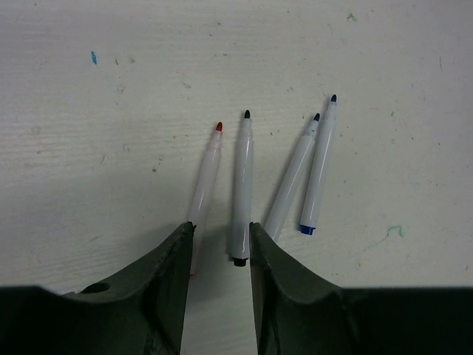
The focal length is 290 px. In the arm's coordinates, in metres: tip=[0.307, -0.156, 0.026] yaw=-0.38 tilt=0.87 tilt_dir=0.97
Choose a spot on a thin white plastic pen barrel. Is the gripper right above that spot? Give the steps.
Thin white plastic pen barrel: at (244, 164)
Where the gripper would land: (218, 222)
Offset right in the picture ≈ 0.014 m
Offset up in the picture ≈ 0.032 m
Picture right, in the arm's axes = (cos(yaw), sin(yaw)) = (cos(-0.38), sin(-0.38)) = (0.929, -0.371)
Picture up, in the arm's axes = (-sin(yaw), cos(yaw)) = (0.371, 0.929)
Move = offset right · picture right + offset up · picture up = 0.014 · (0.929, -0.371) + 0.032 · (0.371, 0.929) = (0.025, 0.025) m
Target = tip + move = (0.307, -0.156) + (0.025, 0.025) = (0.332, -0.131) m
Length of the move = √(0.025² + 0.025²) = 0.035 m
Lined up (within 0.02 m)? 0.035 ≥ 0.02, so no
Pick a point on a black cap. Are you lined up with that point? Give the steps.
Black cap: at (240, 262)
Where the gripper would land: (218, 222)
Offset right in the picture ≈ 0.012 m
Offset up in the picture ≈ -0.023 m
Picture right, in the arm's axes = (cos(yaw), sin(yaw)) = (cos(-0.38), sin(-0.38)) = (0.929, -0.371)
Picture up, in the arm's axes = (-sin(yaw), cos(yaw)) = (0.371, 0.929)
Move = offset right · picture right + offset up · picture up = 0.012 · (0.929, -0.371) + (-0.023) · (0.371, 0.929) = (0.003, -0.026) m
Target = tip + move = (0.307, -0.156) + (0.003, -0.026) = (0.310, -0.182) m
Length of the move = √(0.003² + (-0.026)²) = 0.026 m
Lined up (within 0.02 m)? 0.026 ≥ 0.02, so no
